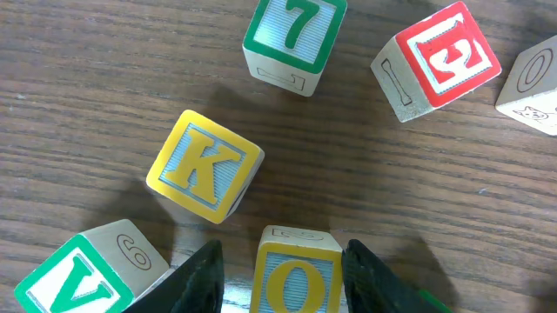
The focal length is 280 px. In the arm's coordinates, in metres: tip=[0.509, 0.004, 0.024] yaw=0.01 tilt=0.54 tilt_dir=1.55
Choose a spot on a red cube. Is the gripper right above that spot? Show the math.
Red cube: pixel (439, 60)
Spot straight below the gripper: (277, 257)
Gap right in the picture: about 0.056 m
Gap up in the picture: about 0.068 m
Picture right, in the arm's axes = (cos(yaw), sin(yaw)) = (cos(0.01), sin(0.01)) = (1.000, 0.010)
Picture up, in the arm's axes = (-sin(yaw), cos(yaw)) = (-0.010, 1.000)
Move = gap right * picture right + gap up * picture up = 0.056 * (1.000, 0.010) + 0.068 * (-0.010, 1.000) = (0.055, 0.069) m
New position = tip + move = (0.509, 0.004) + (0.055, 0.069) = (0.564, 0.073) m
Length of the move = sqrt(0.055^2 + 0.069^2) = 0.088 m
Lined up (within 0.02 m)? 0.088 >= 0.02, so no
